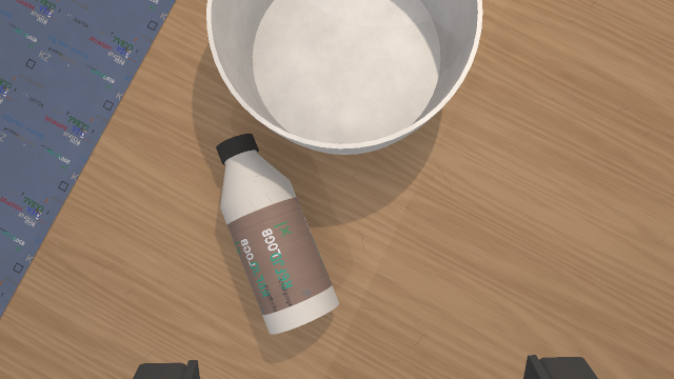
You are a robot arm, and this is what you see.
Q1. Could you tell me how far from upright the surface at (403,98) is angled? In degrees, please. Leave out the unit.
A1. 90

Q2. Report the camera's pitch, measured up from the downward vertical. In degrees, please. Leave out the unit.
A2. 4

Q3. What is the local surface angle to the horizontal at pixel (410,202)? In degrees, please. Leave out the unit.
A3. 0

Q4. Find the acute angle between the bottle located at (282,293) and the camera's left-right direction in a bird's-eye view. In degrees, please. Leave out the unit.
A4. 68

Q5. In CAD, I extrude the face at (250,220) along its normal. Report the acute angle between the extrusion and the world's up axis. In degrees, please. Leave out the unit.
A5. 12

